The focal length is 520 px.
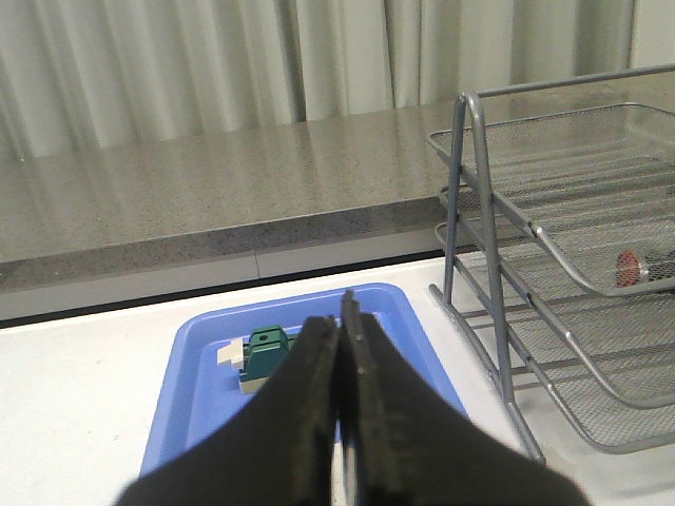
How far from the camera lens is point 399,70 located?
124.1 centimetres

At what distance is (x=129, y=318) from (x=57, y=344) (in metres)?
0.086

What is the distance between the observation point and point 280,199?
0.764m

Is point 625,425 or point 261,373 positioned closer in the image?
point 625,425

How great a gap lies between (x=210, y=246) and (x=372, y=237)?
0.223 meters

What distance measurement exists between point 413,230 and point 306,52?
647mm

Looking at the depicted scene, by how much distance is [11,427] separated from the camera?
0.520 metres

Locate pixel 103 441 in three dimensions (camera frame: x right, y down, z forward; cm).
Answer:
(-21.9, 19.8, 48.7)

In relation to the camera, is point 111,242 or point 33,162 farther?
point 33,162

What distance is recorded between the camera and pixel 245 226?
2.268ft

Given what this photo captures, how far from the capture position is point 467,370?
51.7cm

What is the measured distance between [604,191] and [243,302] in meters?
0.447

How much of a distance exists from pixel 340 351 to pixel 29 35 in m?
1.313

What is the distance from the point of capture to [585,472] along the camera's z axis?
1.302 ft

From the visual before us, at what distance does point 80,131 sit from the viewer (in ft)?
4.093

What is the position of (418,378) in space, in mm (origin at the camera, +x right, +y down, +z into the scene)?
(13, 25, 86)

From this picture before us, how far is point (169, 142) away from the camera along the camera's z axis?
1222 millimetres

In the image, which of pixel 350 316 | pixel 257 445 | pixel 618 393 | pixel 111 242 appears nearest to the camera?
pixel 257 445

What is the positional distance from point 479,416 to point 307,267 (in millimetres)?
341

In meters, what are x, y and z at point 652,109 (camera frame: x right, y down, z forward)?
(0.349, -0.134, 0.580)

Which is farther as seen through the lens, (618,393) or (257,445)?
(618,393)

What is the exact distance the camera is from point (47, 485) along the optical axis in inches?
17.62

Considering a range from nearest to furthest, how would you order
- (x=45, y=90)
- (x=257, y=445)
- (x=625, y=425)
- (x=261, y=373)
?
(x=257, y=445)
(x=625, y=425)
(x=261, y=373)
(x=45, y=90)
